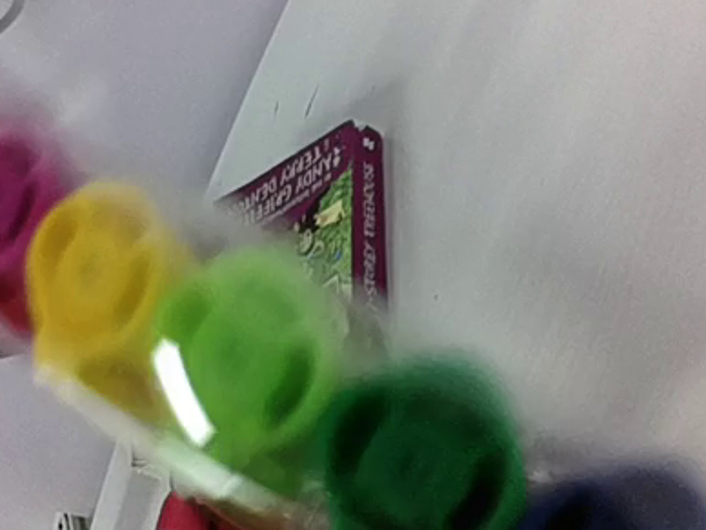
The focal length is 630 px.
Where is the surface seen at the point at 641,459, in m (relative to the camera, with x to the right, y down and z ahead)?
(0.091, 0.062, 0.179)

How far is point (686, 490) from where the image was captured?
0.532 feet

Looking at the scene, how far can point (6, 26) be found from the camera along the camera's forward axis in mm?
478

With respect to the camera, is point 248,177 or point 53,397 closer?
point 248,177

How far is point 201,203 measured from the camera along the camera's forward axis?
0.615m

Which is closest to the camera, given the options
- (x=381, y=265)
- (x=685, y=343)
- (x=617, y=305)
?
(x=685, y=343)

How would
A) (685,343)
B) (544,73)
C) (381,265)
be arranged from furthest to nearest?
(381,265)
(544,73)
(685,343)

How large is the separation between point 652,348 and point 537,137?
10.9 cm

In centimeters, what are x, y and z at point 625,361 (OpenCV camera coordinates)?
(9.1, 3.3, 19.5)

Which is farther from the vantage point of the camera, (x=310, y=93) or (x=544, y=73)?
(x=310, y=93)

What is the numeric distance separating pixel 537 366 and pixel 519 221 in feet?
0.207

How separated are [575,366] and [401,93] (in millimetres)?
208

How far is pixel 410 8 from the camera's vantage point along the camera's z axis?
1.252 feet

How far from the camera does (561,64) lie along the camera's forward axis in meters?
0.257

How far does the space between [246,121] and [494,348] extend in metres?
0.389

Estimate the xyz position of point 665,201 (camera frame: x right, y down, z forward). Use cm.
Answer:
(10.8, -2.2, 19.8)

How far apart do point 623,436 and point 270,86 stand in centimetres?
44.5

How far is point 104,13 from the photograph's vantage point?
519mm

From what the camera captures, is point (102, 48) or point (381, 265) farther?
point (102, 48)

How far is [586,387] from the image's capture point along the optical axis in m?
0.204

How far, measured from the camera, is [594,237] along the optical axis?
220mm

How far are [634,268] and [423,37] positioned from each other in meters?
0.215

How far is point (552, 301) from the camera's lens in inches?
8.98
